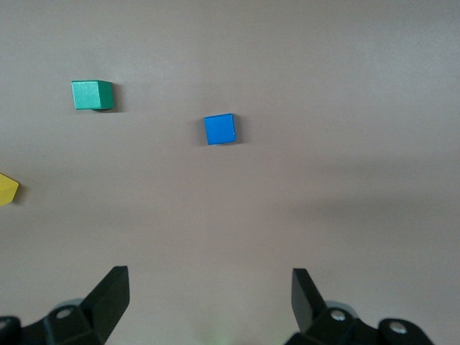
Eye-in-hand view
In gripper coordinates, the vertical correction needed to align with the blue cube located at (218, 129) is 100 millimetres up.
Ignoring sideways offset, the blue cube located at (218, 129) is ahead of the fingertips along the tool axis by 351 millimetres.
